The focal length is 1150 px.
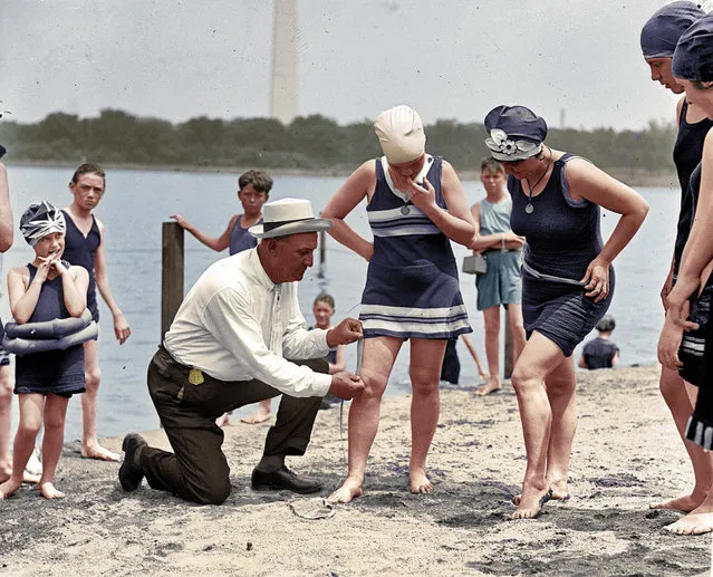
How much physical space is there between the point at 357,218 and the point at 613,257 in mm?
1581

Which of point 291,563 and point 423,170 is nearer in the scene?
point 291,563

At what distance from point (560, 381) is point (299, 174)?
18787mm

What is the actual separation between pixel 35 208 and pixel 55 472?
61.0 inches

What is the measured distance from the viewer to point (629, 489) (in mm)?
5508

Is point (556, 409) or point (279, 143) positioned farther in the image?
point (279, 143)

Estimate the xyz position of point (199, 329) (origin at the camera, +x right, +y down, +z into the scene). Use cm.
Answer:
(-71, 19, 522)

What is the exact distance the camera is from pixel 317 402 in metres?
5.62

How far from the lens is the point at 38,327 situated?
5.30 meters

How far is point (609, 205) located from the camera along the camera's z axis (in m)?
4.80

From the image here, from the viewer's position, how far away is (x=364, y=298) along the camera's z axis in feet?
17.8

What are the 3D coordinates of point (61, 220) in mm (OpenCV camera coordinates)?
(-1405, -325, 5488)

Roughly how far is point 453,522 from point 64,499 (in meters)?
1.88

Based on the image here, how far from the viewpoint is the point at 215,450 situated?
211 inches

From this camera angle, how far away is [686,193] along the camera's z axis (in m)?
4.32

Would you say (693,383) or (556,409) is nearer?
(693,383)

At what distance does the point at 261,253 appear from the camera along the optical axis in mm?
5102

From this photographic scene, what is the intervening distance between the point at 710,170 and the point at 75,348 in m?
3.10

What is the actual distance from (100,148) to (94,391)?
2629 centimetres

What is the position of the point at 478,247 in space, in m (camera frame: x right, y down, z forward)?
(0.88, -0.30, 8.30)

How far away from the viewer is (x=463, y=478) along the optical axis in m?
5.84

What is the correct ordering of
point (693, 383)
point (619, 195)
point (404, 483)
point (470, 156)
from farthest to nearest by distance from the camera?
point (470, 156) > point (404, 483) > point (619, 195) > point (693, 383)

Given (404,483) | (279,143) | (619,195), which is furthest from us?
(279,143)
